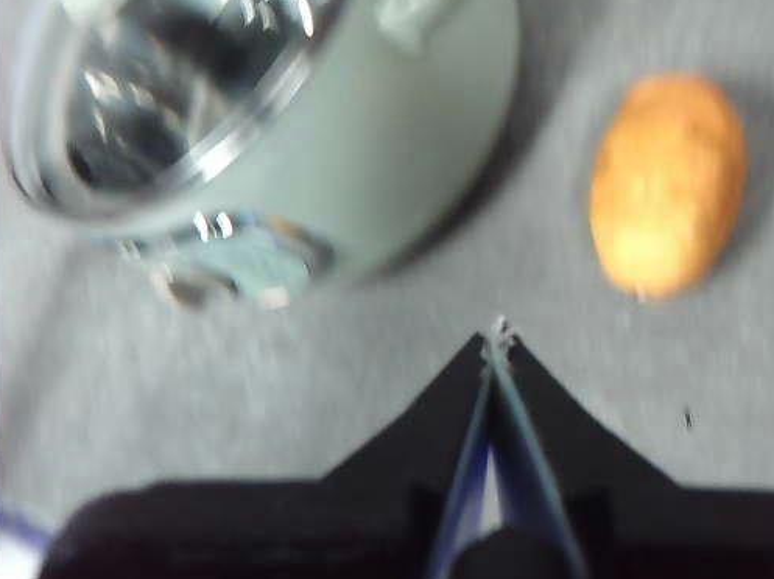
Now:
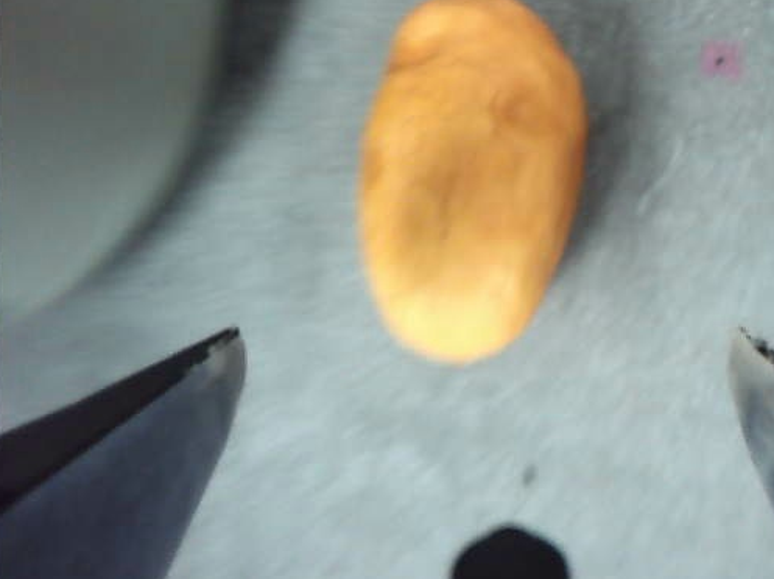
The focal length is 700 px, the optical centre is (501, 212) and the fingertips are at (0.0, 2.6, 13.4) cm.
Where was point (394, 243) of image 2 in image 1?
[614, 204]
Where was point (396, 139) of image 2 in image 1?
[620, 147]
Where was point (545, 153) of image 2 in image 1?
[715, 160]
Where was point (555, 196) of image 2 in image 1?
[720, 189]
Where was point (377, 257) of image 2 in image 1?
[600, 216]
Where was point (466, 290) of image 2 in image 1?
[658, 227]
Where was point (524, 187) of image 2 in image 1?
[699, 175]
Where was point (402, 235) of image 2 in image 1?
[619, 198]
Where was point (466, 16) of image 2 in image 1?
[668, 88]
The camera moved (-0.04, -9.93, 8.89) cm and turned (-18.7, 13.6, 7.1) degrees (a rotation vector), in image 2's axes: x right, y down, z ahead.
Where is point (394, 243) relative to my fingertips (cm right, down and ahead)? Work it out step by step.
Match in image 1: (614, 204)
Lens distortion: small
Without the rotation = (614, 204) rotated by (18.7, -13.6, -7.1) degrees = (431, -38)
Parallax in y = -38 - 243 = -281 px
Pixels from centre = -38 - 212 = -250 px
Depth = (focal length * move down - pixels from centre * move ahead) / parallax = (700 * (-9.93) - (-250) * 8.89) / (-281) = (-6951 - (-2222.5)) / (-281) = -4728.5 / (-281) = 16.8 cm
Right of the camera = (x - centre x) * depth / focal length = (394 - 501) * 16.8 / 700 = -2.6 cm
Down from the camera = (y - centre y) * depth / focal length = (243 - 212) * 16.8 / 700 = 0.7 cm
From the fingertips = (right, down, depth) - fingertips = (-2.6, 0.7, 16.8) - (0.0, 2.6, 13.4) = (-2.6, -1.9, 3.4) cm
Between the fingers? no
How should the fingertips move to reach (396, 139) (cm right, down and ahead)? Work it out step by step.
Match in image 1: (620, 147)
Lens distortion: small
Without the rotation = (620, 147) rotated by (18.7, -13.6, -7.1) degrees = (430, -103)
Parallax in y = -103 - 139 = -242 px
Pixels from centre = -103 - 212 = -315 px
Depth = (focal length * move down - pixels from centre * move ahead) / parallax = (700 * (-9.93) - (-315) * 8.89) / (-242) = (-6951 - (-2800.35)) / (-242) = -4150.65 / (-242) = 17.2 cm
Right of the camera = (x - centre x) * depth / focal length = (396 - 501) * 17.2 / 700 = -2.6 cm
Down from the camera = (y - centre y) * depth / focal length = (139 - 212) * 17.2 / 700 = -1.8 cm
From the fingertips = (right, down, depth) - fingertips = (-2.6, -1.8, 17.2) - (0.0, 2.6, 13.4) = (-2.6, -4.4, 3.8) cm
Between the fingers? no
